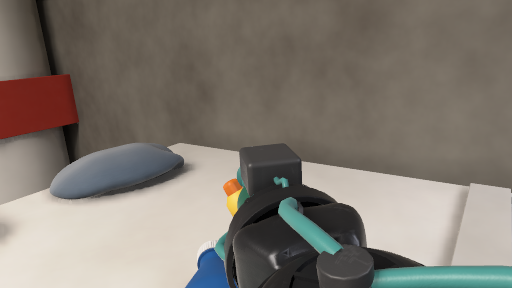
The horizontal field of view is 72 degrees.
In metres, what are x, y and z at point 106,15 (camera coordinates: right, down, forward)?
(-0.511, -0.439, 1.207)

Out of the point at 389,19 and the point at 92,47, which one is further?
the point at 92,47

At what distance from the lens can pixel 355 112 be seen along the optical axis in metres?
0.802

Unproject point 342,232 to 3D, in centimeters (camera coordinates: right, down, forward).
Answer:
(3.3, 3.4, 13.6)

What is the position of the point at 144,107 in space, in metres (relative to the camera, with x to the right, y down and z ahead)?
(-0.385, -0.126, 1.219)

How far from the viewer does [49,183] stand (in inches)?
56.39

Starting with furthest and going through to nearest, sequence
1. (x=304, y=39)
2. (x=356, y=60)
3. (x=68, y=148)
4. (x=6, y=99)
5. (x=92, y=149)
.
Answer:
(x=68, y=148), (x=92, y=149), (x=6, y=99), (x=304, y=39), (x=356, y=60)

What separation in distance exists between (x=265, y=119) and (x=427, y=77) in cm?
40.5

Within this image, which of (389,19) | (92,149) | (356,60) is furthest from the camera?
(92,149)

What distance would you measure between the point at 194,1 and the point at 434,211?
79.5 cm

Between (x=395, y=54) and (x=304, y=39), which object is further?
(x=304, y=39)

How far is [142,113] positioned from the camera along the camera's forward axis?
4.048 ft

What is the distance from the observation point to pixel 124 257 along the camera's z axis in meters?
0.492

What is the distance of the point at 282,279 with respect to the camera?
0.370 ft

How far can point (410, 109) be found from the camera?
0.734m

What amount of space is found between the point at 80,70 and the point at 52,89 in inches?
5.22

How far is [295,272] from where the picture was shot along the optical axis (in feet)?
0.356

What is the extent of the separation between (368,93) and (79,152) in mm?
1291

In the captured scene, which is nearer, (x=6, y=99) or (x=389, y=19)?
(x=389, y=19)

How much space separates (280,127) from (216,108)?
0.219 metres

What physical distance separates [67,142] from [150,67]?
2.329 feet

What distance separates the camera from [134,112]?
1.258 metres

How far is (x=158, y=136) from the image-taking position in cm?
121.7
